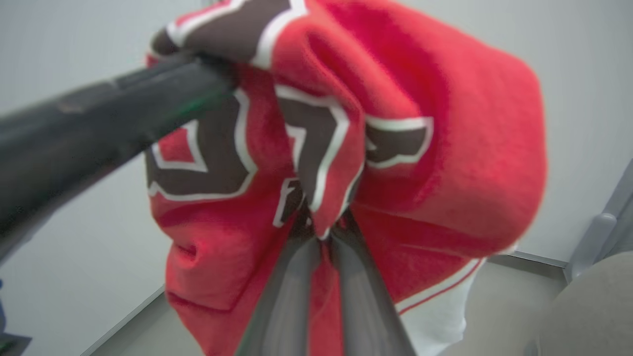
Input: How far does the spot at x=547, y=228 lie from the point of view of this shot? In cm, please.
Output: About 52.9 cm.
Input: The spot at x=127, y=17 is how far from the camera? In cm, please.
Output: Its depth is about 51.6 cm.
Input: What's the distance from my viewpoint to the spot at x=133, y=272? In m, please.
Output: The depth is 0.573 m.
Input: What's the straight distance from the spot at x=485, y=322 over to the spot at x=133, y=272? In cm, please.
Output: It's about 83.0 cm.
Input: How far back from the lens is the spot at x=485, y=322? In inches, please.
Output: Its depth is about 20.9 in.
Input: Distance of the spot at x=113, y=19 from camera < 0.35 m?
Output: nope
